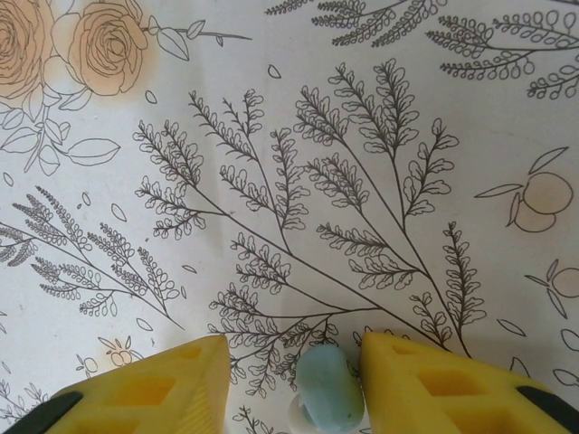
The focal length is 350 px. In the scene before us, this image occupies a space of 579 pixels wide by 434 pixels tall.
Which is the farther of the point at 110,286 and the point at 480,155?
the point at 110,286

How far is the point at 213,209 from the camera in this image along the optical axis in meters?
0.10

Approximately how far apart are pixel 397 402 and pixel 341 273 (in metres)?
0.03

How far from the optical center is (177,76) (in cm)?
9.7

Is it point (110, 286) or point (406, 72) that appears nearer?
point (406, 72)

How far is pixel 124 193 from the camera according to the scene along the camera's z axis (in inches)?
4.27

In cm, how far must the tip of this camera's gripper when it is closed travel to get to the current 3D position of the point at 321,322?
1.0

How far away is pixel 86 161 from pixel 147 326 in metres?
0.06

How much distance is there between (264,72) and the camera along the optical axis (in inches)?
3.55

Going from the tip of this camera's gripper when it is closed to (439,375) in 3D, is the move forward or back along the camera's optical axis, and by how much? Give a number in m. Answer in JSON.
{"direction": "back", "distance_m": 0.022}

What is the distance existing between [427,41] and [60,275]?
0.13m

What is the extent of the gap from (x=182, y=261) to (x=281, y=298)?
32 millimetres

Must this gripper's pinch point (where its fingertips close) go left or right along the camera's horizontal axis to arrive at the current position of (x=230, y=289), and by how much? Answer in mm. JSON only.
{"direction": "left", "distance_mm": 19}

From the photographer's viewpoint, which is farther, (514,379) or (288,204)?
(288,204)

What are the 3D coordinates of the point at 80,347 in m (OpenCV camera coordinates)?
(-0.075, 0.047, 0.124)

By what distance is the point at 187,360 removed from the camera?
0.08 m

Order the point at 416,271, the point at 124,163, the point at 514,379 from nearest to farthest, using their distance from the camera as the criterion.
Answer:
1. the point at 514,379
2. the point at 416,271
3. the point at 124,163

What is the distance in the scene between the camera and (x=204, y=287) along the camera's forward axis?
105 millimetres

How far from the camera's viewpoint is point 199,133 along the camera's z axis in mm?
98

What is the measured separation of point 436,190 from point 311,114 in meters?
0.04

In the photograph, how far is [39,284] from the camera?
0.12 m

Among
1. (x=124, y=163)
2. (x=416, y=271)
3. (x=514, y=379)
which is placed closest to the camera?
(x=514, y=379)

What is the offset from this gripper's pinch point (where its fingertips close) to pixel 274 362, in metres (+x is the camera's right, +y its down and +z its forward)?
(-0.006, 0.006, 0.009)

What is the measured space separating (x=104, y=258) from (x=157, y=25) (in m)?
0.07

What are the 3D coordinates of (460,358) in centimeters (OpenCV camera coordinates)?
(3.6, 3.0, 7.4)

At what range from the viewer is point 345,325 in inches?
3.69

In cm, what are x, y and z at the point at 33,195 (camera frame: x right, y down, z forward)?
(-8.9, -0.7, 12.0)
